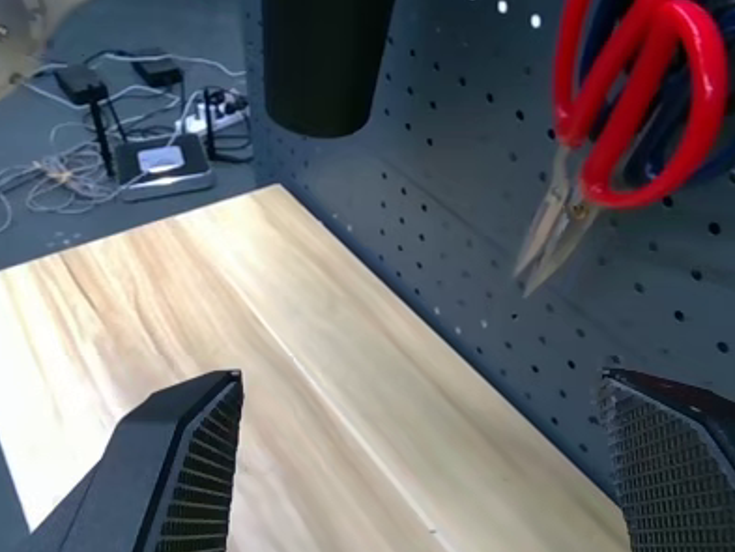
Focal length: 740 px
Operator: Which sits further from the lens, the spot at pixel <649, 429> or the red-handled scissors?
Robot: red-handled scissors
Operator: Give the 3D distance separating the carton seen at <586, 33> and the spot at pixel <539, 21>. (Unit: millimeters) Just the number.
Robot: Not visible
